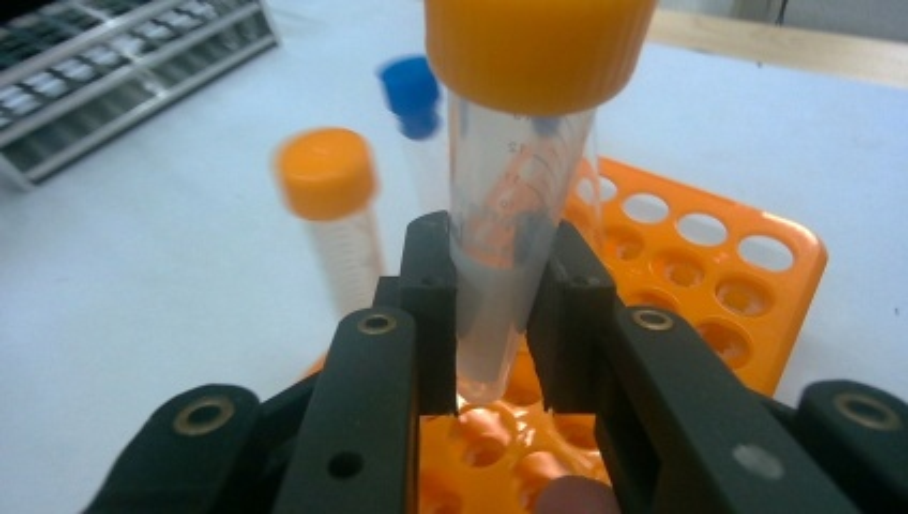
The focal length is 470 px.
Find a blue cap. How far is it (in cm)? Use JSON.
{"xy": [407, 80], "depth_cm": 12.3}
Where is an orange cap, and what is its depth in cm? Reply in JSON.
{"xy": [322, 163], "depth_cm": 9.6}
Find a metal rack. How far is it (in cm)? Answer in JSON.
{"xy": [101, 58], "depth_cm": 36.0}
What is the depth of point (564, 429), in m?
0.137
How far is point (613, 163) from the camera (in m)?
0.204
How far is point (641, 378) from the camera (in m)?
0.064
